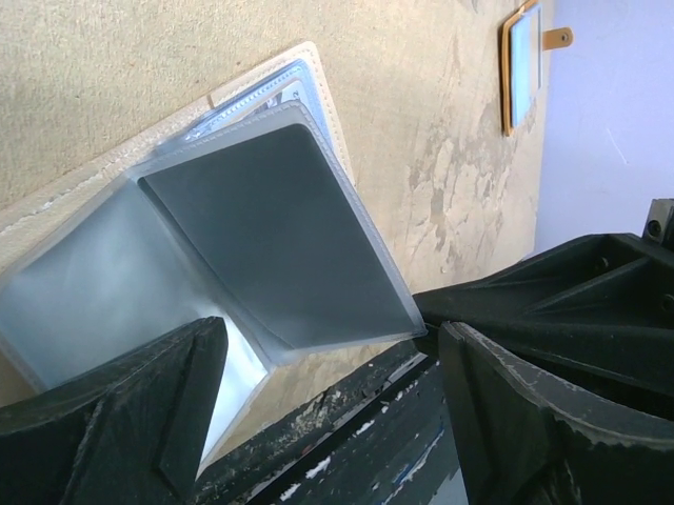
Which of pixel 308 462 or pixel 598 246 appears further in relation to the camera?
pixel 308 462

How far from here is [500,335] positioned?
0.14 m

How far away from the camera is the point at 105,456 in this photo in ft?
0.26

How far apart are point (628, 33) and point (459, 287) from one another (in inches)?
25.55

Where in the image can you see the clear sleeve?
(349, 278)

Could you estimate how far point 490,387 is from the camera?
99 millimetres

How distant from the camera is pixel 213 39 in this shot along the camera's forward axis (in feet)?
0.48

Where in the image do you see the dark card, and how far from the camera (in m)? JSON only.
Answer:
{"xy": [261, 225], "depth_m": 0.131}

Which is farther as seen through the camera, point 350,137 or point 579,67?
point 579,67

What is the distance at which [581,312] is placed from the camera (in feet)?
0.47

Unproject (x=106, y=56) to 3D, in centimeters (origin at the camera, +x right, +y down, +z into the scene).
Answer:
(-5.9, -5.1, 11.9)

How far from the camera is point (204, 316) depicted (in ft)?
0.49

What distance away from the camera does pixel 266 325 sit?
0.16 m

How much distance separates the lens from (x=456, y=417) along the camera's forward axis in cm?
12.8

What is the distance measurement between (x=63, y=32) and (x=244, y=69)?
0.195ft

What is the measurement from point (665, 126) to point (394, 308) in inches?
25.59

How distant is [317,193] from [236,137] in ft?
0.08

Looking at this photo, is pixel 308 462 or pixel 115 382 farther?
pixel 308 462

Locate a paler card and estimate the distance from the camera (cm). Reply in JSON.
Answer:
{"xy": [272, 94], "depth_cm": 17.0}

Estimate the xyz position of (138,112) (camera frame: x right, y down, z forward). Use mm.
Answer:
(-55, -39, 127)
